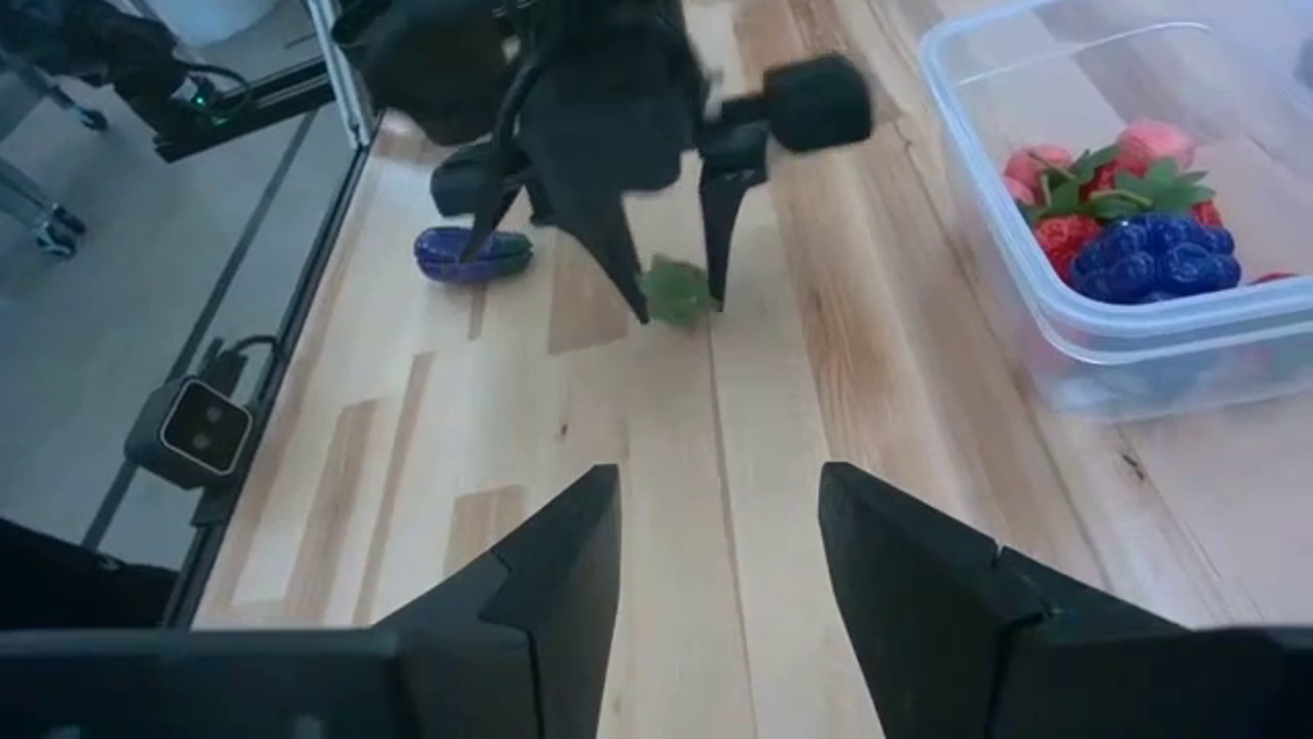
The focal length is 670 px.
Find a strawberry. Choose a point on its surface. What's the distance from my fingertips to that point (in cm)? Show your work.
Where the fingertips would meet: pixel (725, 487), depth: about 10.9 cm
Strawberry: pixel (1151, 140), depth: about 27.6 cm
Forward = object depth - fingertip depth = 27.6 - 10.9 = 16.7 cm
Right of the fingertips: about 19.5 cm
Down from the fingertips: about -11.6 cm
Total distance = sqrt(forward^2 + right^2 + down^2) = sqrt(16.7^2 + 19.5^2 + (-11.6)^2) = 28.2 cm
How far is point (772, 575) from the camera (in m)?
0.25
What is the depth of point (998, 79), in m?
0.29
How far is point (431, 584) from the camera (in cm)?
29.6
